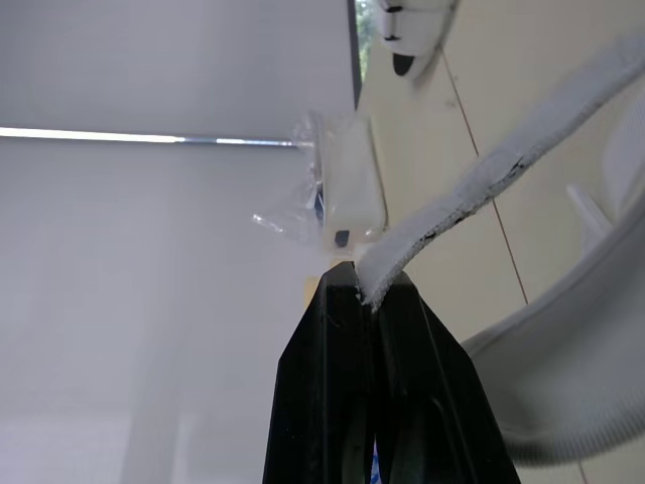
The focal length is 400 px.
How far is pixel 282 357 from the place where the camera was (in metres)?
0.065

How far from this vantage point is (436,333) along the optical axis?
66 mm

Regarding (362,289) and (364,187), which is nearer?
(362,289)

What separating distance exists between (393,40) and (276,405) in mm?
385

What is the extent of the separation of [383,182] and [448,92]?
0.223 meters

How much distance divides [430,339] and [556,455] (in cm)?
3.7

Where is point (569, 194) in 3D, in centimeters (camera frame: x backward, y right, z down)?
(-20.9, 13.1, -2.6)

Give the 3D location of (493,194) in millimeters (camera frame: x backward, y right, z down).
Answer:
(-67, 29, -8)

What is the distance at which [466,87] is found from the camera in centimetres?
34.2

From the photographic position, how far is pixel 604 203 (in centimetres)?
18.0

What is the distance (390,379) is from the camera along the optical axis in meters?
0.061

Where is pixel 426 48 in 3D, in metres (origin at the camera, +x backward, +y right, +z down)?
(-0.369, 0.096, -0.183)

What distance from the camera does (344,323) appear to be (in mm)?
66

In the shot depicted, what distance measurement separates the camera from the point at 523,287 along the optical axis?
258 mm

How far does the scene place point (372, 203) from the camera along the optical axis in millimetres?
561

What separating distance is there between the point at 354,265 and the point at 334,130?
23.85 inches

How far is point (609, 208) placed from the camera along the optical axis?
17.3 cm

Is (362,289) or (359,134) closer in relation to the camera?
(362,289)

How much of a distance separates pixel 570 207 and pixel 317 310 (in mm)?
194

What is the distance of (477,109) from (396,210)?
8.71 inches
